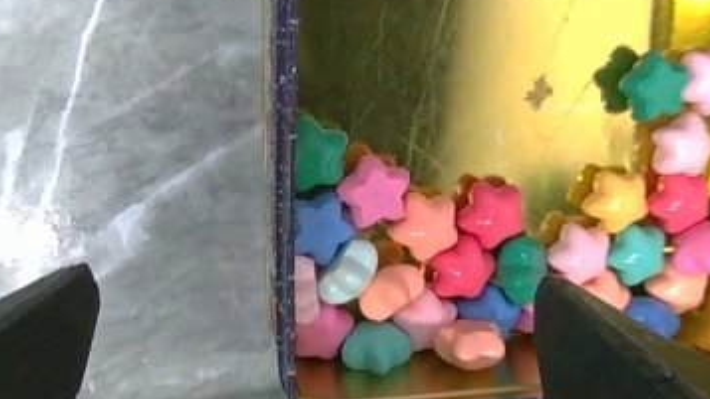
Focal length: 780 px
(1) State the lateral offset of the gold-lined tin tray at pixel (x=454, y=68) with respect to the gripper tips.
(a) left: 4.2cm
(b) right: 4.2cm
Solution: b
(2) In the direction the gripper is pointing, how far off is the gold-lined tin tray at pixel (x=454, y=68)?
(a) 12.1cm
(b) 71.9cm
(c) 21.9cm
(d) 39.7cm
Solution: a
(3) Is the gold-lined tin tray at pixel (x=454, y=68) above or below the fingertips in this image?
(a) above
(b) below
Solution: a
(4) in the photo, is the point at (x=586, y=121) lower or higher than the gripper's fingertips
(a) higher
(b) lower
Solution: a
